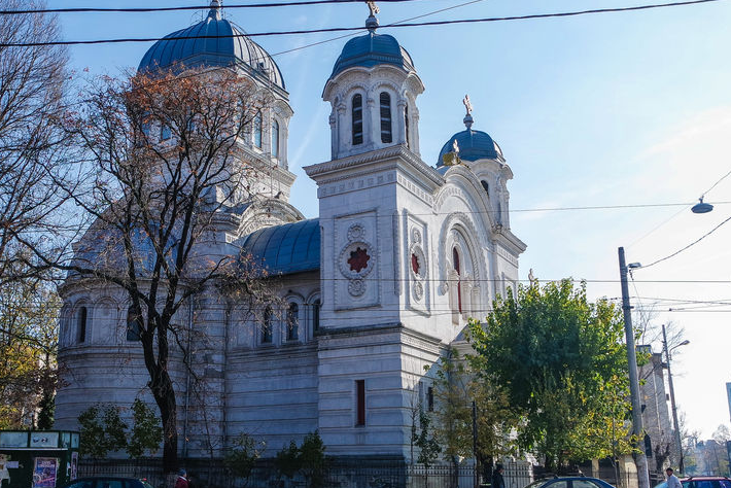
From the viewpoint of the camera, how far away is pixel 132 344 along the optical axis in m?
30.0

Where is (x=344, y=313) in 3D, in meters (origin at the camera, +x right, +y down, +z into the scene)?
(-0.75, 2.46, 27.42)

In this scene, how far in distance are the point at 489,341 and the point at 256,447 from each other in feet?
31.8

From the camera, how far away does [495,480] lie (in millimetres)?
23702

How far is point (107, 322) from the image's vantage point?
100 ft

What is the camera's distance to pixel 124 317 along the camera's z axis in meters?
30.6

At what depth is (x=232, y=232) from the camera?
32732 millimetres

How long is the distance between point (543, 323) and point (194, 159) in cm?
1238

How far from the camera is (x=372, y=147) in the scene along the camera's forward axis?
28276 mm

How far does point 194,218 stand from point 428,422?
10.9 meters

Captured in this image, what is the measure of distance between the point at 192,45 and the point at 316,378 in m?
17.9

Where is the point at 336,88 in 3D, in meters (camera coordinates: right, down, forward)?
(-1.13, -5.96, 29.65)

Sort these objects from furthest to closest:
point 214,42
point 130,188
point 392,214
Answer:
point 214,42 → point 392,214 → point 130,188

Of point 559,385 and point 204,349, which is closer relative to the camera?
point 559,385

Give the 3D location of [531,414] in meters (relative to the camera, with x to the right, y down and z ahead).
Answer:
(5.26, 5.41, 25.03)

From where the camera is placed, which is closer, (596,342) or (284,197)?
(596,342)

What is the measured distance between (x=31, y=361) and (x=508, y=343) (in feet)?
65.3

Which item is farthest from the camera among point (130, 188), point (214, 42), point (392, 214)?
point (214, 42)

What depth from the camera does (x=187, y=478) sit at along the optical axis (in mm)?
24809

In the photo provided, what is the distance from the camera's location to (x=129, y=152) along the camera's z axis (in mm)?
22822

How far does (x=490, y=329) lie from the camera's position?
26857mm

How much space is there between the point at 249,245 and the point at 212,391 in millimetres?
6806
